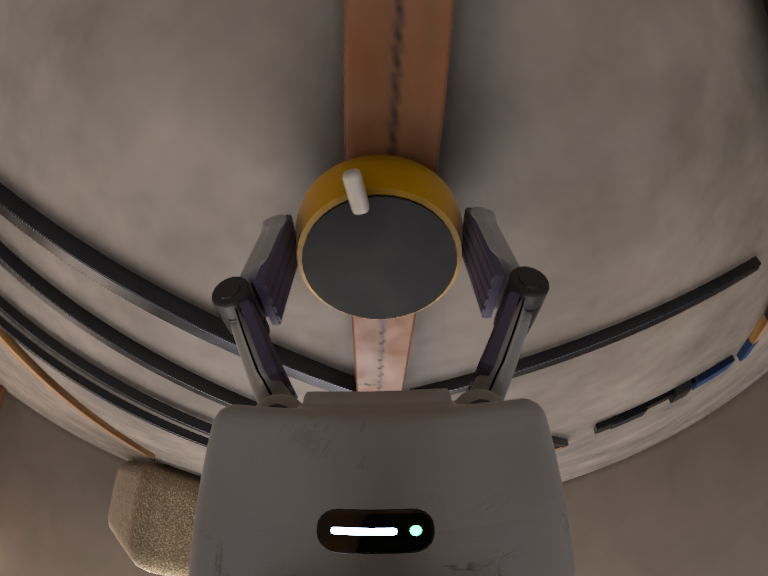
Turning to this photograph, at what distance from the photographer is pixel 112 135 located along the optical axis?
0.118 m

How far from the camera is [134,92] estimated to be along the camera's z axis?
10.4 centimetres

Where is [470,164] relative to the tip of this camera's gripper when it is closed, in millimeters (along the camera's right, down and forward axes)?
(47, -43, 13)

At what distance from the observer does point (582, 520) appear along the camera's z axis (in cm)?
141.0

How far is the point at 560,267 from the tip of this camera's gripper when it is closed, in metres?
0.146

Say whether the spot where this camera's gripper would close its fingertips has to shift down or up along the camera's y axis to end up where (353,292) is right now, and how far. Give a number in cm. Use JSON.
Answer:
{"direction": "down", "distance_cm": 2.3}

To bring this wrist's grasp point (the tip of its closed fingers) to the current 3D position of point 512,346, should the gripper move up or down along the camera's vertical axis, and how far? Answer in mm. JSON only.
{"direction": "down", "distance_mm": 38}

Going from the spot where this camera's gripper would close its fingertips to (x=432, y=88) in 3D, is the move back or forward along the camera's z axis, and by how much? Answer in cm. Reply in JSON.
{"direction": "back", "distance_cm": 3.3}

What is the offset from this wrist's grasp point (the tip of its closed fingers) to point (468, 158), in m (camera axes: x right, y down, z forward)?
(0.045, -0.045, 0.011)

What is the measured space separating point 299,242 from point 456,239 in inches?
2.51

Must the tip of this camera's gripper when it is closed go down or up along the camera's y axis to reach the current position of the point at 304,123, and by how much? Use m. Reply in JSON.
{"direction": "up", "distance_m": 0.058}

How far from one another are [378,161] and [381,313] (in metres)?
0.071

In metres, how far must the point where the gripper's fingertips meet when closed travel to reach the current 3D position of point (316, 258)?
0.028

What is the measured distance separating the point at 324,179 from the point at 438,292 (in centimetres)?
7.1

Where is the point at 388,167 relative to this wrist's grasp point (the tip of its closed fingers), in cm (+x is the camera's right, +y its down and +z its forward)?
(0.4, -2.6, -2.0)

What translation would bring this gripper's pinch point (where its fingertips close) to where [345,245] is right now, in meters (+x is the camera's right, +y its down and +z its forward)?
(-0.013, 0.004, -0.013)

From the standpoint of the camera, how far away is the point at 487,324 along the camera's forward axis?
0.246 m

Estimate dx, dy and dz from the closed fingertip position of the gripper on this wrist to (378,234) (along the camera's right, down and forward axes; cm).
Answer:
(0.0, 0.0, -1.6)

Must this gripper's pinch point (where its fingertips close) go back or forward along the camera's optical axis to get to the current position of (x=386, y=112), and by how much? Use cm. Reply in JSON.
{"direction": "back", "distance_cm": 2.6}

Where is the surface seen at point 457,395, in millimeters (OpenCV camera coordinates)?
(87, 127, 347)
